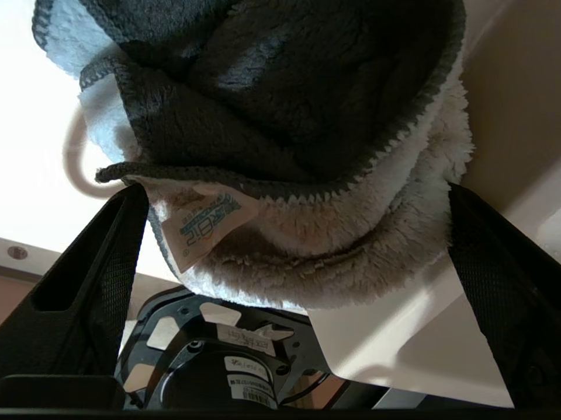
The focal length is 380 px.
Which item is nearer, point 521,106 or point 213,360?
point 521,106

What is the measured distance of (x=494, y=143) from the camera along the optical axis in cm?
12.0

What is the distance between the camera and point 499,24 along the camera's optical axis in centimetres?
13.1

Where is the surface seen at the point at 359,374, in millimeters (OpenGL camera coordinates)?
(33, -70, -162)

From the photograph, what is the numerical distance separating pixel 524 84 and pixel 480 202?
0.126 ft

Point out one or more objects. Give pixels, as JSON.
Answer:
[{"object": "grey fluffy towel", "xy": [291, 105]}]

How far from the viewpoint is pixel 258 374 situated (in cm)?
29.2

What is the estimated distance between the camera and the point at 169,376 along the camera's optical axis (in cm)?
29.4

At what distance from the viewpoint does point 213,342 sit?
0.980 ft

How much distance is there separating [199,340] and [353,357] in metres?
0.172

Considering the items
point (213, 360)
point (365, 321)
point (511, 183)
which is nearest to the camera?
point (511, 183)

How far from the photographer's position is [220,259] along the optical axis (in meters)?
0.114

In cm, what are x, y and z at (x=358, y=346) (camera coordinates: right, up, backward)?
(3.1, -5.5, -15.4)

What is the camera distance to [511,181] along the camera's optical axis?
0.112 m

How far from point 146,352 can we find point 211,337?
0.206 feet

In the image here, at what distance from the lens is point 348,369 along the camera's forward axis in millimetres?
160

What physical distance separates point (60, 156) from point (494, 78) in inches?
6.35
